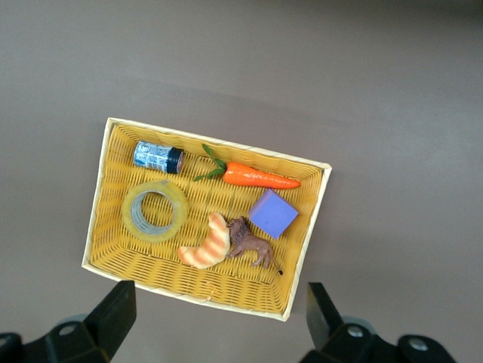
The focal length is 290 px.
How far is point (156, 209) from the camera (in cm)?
57.2
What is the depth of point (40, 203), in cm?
57.7
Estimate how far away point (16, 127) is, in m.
0.561
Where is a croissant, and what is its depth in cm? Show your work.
Position in the image: (210, 253)
Edges: (190, 264), (225, 226)
Span in the image = √((225 - 190)² + (264 - 226)²) = 52 px
True span ≈ 9.9 cm
Depth = focal length × true span / span in the image = 290 × 9.9 / 52 = 55.2 cm
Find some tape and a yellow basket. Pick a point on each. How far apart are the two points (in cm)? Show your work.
Tape: at (145, 231), depth ≈ 53.2 cm
Yellow basket: at (232, 285), depth ≈ 55.9 cm
Offset across the image ≈ 19.1 cm
Depth offset = 55.9 - 53.2 = 2.7 cm
Total distance = √(offset across the image² + depth offset²) = √(19.1² + 2.7²) = 19.3 cm
